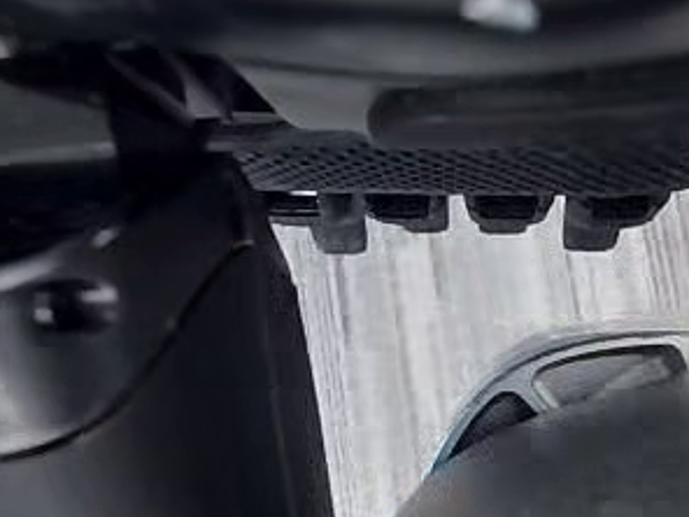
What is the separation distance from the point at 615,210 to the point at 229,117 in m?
0.081

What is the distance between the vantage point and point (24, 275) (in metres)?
0.040

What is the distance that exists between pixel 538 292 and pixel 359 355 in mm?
193

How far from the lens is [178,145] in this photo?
0.051 m

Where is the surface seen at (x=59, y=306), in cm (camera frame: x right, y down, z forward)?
(-1.6, 0.3, 4.1)

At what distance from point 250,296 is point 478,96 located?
21mm

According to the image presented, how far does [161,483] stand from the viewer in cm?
4.3

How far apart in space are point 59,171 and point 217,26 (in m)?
0.013

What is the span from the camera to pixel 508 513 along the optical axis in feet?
0.250

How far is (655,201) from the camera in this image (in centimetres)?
11.9

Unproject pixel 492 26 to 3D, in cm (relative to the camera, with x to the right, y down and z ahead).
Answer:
(0.9, -1.3, 4.3)

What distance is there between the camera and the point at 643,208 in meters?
0.119

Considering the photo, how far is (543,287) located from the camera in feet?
2.100

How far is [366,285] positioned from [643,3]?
2.257ft

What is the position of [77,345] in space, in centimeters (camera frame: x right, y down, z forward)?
(-1.5, 0.5, 4.1)

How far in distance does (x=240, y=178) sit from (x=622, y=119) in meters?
0.028

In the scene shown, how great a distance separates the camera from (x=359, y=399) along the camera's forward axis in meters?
0.707

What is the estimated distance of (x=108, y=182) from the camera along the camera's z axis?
4.5 cm
